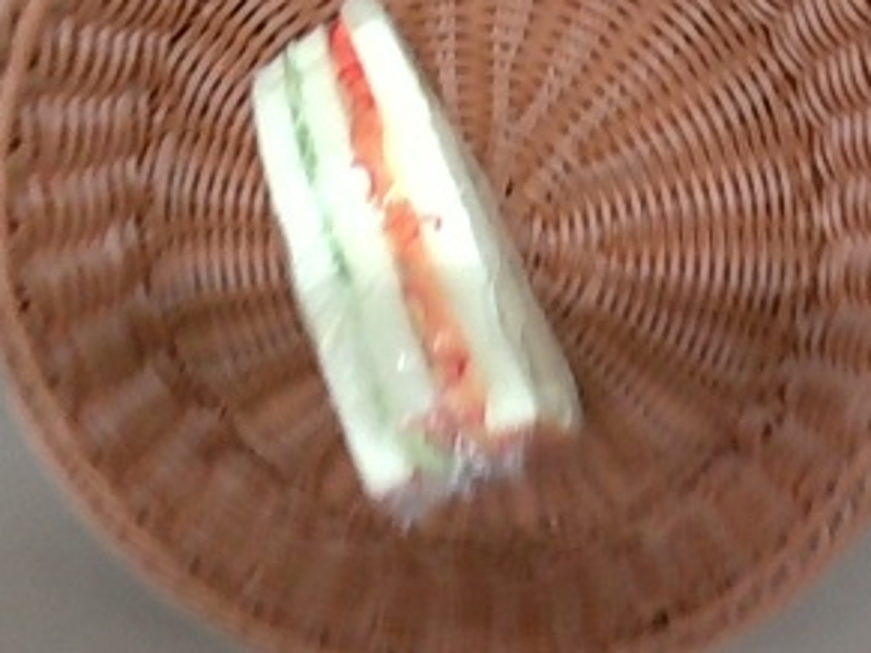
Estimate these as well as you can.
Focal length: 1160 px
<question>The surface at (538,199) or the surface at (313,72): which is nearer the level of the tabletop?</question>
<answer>The surface at (538,199) is lower.</answer>
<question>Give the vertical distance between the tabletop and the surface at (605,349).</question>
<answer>It's 15 mm up.</answer>
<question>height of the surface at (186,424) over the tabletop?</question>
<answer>It's 18 mm up.</answer>
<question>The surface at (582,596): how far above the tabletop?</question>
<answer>It's 32 mm up.</answer>
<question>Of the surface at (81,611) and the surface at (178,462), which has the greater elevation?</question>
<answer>The surface at (178,462) is higher.</answer>
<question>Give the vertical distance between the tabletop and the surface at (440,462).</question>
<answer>Its height is 128 mm.</answer>
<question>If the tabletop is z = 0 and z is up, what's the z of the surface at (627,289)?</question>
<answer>Its height is 16 mm.</answer>
